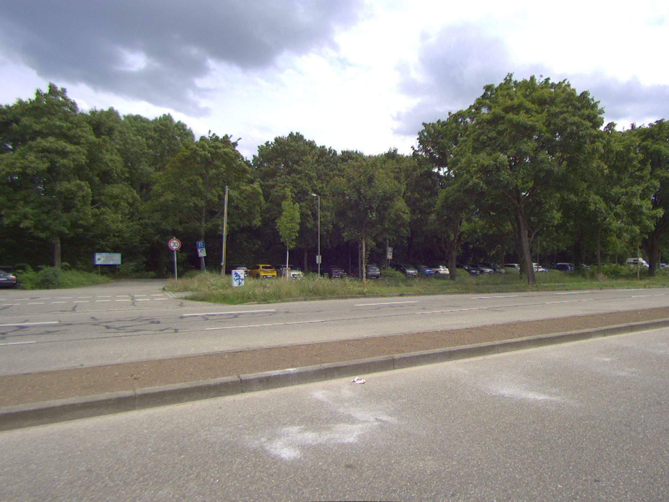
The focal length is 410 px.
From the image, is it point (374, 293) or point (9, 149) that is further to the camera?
point (9, 149)

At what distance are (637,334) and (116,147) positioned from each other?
45.8m

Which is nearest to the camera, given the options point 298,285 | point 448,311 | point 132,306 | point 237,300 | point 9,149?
point 448,311

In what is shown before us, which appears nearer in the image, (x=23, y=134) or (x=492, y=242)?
(x=23, y=134)

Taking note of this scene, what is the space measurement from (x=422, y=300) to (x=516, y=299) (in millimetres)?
3509

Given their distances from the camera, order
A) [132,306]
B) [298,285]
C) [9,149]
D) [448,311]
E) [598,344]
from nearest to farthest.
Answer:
[598,344]
[448,311]
[132,306]
[298,285]
[9,149]

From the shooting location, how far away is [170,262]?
60417 millimetres

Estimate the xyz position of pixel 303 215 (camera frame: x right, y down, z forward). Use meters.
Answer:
(-2.95, -3.31, 40.15)

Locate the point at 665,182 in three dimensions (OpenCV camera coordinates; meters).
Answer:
(29.67, -5.92, 35.28)

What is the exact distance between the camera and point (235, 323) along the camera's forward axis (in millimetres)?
9666

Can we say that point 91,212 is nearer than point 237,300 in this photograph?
No

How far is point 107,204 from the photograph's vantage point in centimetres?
3825

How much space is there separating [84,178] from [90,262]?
8.83m

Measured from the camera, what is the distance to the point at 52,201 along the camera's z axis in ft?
99.7

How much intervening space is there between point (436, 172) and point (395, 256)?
19231 mm

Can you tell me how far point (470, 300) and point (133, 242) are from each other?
34.3 meters

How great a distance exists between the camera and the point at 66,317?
11478 mm

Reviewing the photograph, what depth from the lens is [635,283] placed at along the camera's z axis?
2560cm

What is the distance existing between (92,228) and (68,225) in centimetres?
717

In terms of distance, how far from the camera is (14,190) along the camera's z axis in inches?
1383

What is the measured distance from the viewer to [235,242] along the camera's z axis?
1682 inches

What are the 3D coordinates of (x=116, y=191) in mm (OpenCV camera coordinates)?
(-17156, -4538, 33659)

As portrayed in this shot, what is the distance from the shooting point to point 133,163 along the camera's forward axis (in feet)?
140
